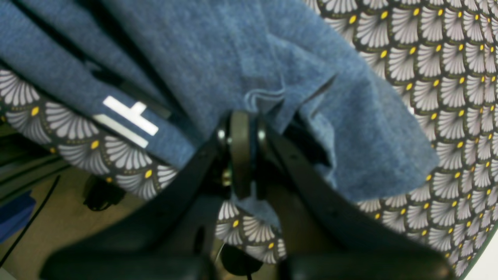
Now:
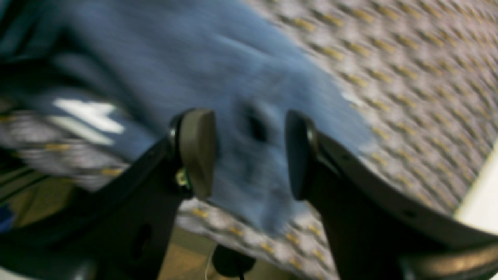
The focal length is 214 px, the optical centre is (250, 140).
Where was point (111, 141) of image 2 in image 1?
[146, 141]
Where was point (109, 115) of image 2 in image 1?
[145, 114]
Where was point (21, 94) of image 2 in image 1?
[59, 88]
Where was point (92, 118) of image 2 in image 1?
[128, 116]
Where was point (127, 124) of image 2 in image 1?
[163, 124]
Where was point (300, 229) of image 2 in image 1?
hidden
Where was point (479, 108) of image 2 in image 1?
out of view
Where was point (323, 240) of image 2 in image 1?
hidden
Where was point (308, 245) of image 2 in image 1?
hidden
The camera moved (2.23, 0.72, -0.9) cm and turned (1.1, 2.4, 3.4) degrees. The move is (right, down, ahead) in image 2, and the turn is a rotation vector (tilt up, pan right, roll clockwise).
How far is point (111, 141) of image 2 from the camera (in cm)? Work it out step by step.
Match in image 1: (146, 141)
Lens distortion: small
With the camera's turn undone = (146, 141) rotated by (-1.1, -2.4, -3.4) degrees = (135, 152)
Parallax in x = 135 - 111 = 24 px
Pixels from centre = 135 - 250 = -115 px
Depth = (focal length * move right - pixels from centre * move ahead) / parallax = (214 * 2.23 - (-115) * (-0.9)) / 24 = (477.22 - 103.5) / 24 = 373.72 / 24 = 15.6 cm
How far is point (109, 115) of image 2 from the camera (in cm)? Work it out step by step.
Match in image 1: (145, 114)
Lens distortion: small
With the camera's turn undone = (145, 114) rotated by (-1.1, -2.4, -3.4) degrees = (133, 124)
Parallax in x = 133 - 109 = 24 px
Pixels from centre = 133 - 250 = -117 px
Depth = (focal length * move right - pixels from centre * move ahead) / parallax = (214 * 2.23 - (-117) * (-0.9)) / 24 = (477.22 - 105.3) / 24 = 371.92 / 24 = 15.5 cm
